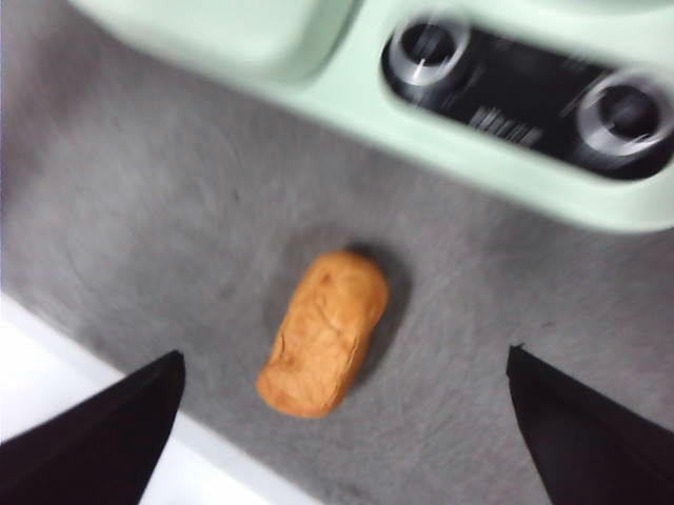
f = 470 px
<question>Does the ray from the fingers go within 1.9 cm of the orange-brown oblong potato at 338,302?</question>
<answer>No</answer>
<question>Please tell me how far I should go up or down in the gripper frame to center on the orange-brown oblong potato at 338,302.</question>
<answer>Down: 39 mm</answer>
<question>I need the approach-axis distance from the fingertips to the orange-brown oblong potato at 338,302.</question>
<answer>110 mm</answer>
